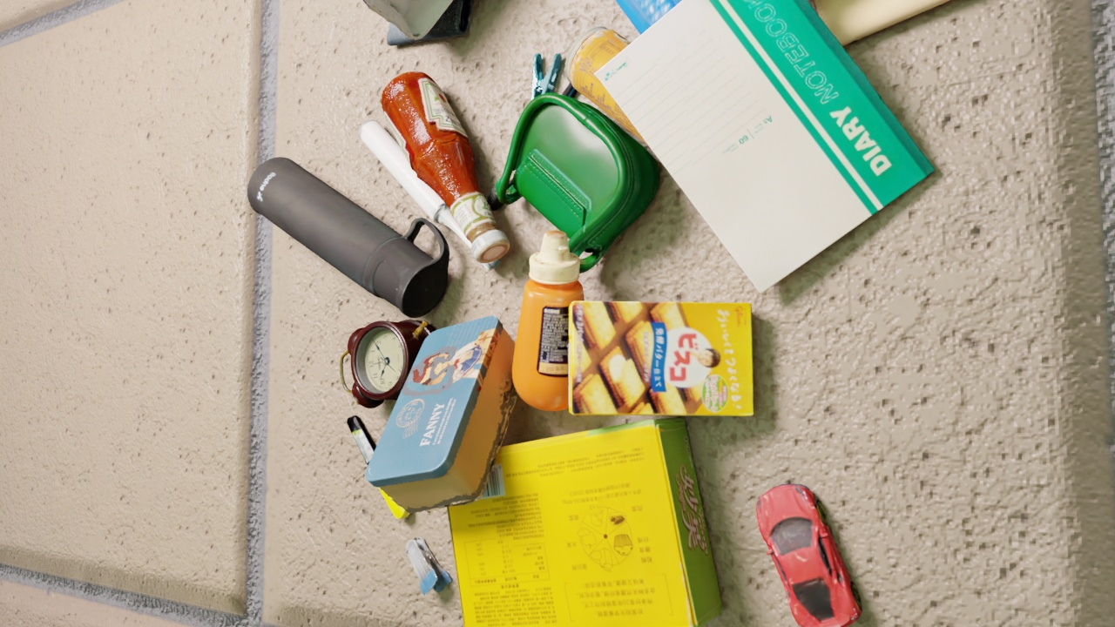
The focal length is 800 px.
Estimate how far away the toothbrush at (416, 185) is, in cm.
78.2
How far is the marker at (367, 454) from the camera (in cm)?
80.2
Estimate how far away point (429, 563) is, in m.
0.75
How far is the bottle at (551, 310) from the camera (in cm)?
65.7
